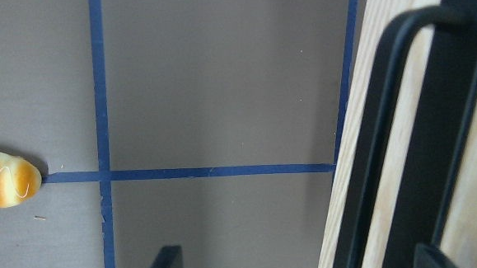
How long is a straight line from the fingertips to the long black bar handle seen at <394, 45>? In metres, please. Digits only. 0.09
